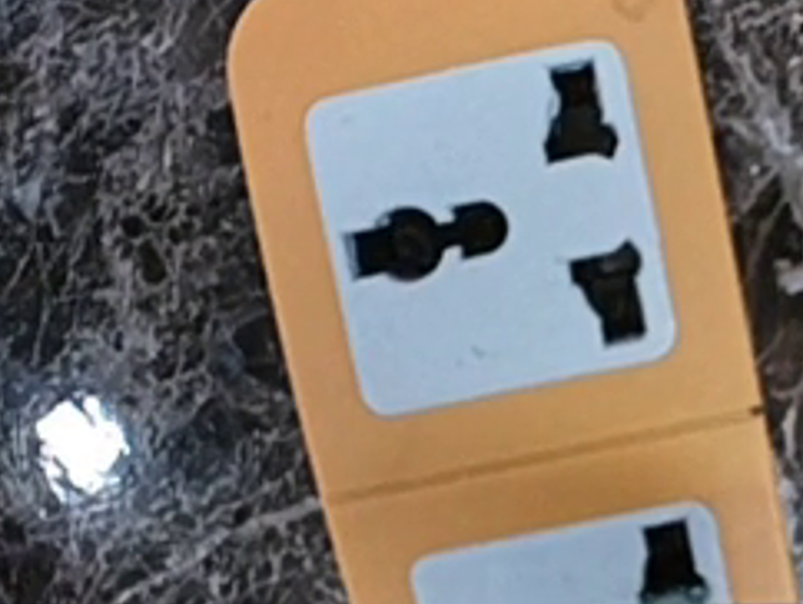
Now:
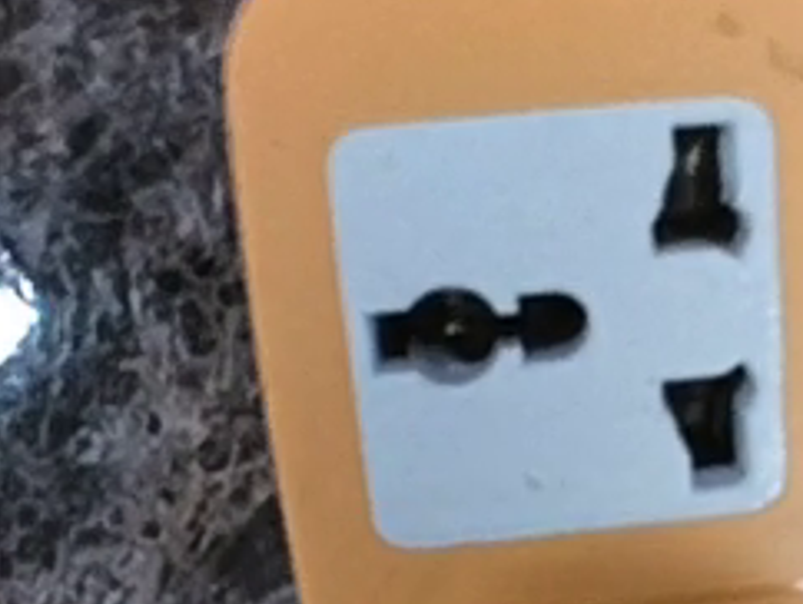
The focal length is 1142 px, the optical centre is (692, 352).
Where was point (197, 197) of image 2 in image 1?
[151, 159]
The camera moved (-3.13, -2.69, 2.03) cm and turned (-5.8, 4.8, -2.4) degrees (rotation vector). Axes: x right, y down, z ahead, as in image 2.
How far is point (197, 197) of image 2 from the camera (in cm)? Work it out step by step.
In image 1: (151, 159)
Lens distortion: too large to triangulate
Depth ~ 10.9 cm
